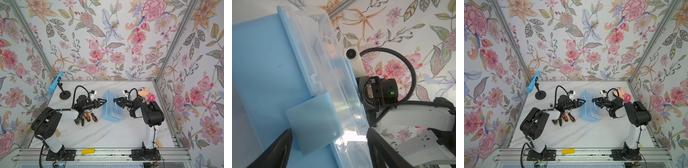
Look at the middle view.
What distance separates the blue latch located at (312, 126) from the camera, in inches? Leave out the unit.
3.9
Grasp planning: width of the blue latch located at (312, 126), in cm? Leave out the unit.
4.7
